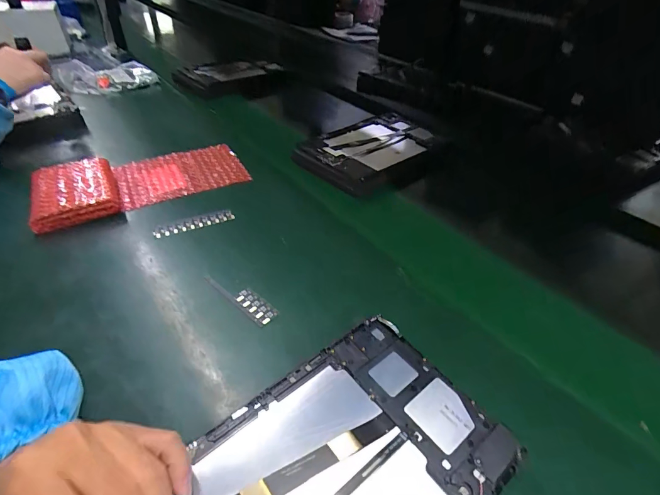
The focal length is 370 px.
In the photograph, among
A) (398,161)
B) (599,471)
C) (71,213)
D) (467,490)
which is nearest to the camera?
(467,490)

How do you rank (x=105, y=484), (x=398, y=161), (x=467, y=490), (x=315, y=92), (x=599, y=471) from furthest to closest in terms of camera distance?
(x=315, y=92) → (x=398, y=161) → (x=599, y=471) → (x=467, y=490) → (x=105, y=484)

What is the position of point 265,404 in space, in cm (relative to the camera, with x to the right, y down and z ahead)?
(-4.8, 11.7, 27.3)

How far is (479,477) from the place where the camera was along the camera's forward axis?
239mm

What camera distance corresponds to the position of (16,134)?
0.581 meters

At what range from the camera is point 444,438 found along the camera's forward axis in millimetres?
256

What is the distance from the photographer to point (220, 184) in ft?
1.771

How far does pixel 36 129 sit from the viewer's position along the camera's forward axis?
0.599 meters

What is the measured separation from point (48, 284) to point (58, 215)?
9.1cm

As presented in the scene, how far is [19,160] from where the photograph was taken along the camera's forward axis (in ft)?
1.960

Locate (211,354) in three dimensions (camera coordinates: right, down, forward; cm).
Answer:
(-11.3, 10.2, 35.0)

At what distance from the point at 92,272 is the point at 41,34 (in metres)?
0.905

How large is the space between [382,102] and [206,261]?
1.936ft

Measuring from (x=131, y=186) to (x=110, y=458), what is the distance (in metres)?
0.402

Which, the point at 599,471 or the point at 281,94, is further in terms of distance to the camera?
the point at 281,94

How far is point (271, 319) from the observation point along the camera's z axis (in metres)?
0.359

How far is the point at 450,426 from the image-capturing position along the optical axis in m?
0.263

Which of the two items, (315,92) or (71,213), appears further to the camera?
(315,92)

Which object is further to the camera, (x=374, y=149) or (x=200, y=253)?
(x=374, y=149)

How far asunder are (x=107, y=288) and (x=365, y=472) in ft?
1.047

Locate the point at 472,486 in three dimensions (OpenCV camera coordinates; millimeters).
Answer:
(91, 153, 234)

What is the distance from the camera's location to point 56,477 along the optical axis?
0.182 metres

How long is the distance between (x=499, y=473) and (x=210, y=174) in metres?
0.498
